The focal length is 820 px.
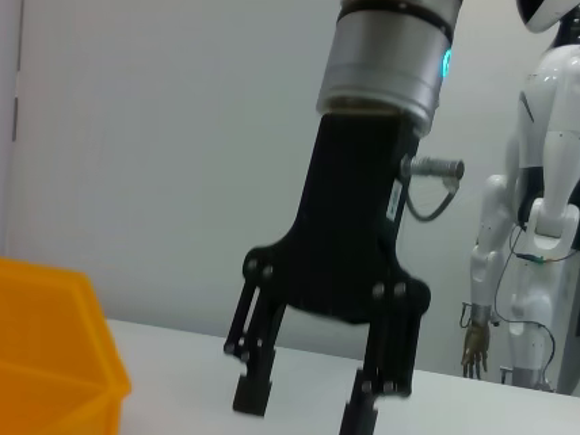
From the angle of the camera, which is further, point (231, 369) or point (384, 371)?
point (231, 369)

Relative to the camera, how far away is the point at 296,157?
2.608ft

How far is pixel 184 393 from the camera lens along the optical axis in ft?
2.088

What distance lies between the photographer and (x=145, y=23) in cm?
80.1

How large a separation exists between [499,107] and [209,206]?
1.815 m

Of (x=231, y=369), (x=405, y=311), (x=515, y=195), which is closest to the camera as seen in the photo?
(x=405, y=311)

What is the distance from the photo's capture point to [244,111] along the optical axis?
797mm

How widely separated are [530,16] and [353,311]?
1671 mm

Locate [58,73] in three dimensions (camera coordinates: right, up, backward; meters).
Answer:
(-0.228, 0.142, -0.823)

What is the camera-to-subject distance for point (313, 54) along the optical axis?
779mm

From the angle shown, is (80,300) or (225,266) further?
(225,266)

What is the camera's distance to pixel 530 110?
6.362 feet

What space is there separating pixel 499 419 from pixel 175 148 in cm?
39.3

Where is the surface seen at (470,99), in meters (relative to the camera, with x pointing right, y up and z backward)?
(0.535, 0.348, -2.476)

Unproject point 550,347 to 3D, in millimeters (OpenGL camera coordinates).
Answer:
(561, -281, -1784)

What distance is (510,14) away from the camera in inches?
95.96

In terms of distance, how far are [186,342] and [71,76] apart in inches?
11.29

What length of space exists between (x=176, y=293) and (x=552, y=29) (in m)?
1.816

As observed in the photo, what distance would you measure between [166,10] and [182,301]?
28.4 centimetres

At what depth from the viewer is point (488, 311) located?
2296mm

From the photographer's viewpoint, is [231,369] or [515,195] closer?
[231,369]

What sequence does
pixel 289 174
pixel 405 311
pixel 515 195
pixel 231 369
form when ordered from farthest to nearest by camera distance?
pixel 515 195 > pixel 289 174 > pixel 231 369 > pixel 405 311

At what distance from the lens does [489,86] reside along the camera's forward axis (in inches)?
96.96
